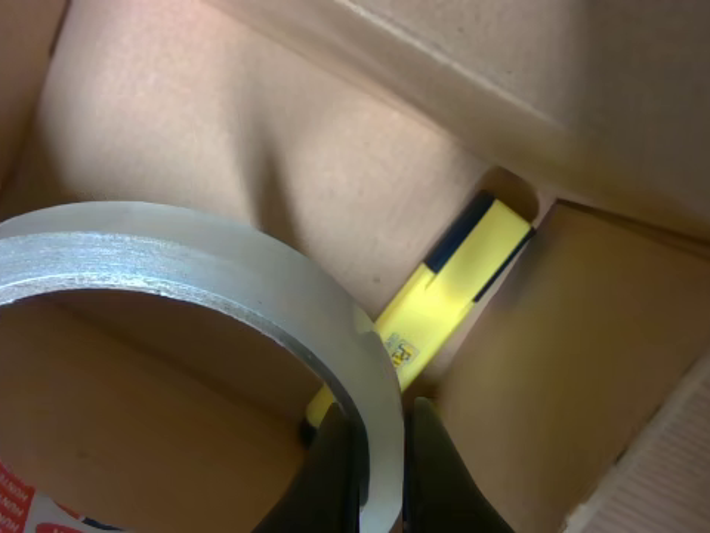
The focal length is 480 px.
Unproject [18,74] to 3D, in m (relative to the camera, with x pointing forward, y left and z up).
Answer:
(0.160, 0.109, 0.063)

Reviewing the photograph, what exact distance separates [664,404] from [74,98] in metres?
0.198

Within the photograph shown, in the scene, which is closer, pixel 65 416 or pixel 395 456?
pixel 395 456

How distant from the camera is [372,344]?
0.290ft

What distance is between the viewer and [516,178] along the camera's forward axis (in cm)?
16.8

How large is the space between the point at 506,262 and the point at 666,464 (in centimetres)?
11.9

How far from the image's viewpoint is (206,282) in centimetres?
7.7

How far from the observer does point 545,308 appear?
0.461 feet

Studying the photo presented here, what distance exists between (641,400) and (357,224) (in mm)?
111

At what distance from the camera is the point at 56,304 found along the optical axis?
0.633ft

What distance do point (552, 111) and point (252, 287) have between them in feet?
0.184

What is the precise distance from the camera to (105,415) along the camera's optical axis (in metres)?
0.159

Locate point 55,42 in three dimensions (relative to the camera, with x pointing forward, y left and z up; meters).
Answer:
(0.169, 0.103, 0.077)

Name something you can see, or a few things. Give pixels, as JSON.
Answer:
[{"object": "clear tape roll", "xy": [204, 258]}]

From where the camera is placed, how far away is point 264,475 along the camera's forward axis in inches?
6.69

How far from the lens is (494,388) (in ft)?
0.478

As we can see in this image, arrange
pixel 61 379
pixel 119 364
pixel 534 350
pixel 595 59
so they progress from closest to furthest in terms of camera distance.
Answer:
1. pixel 595 59
2. pixel 534 350
3. pixel 61 379
4. pixel 119 364

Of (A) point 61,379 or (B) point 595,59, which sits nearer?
(B) point 595,59
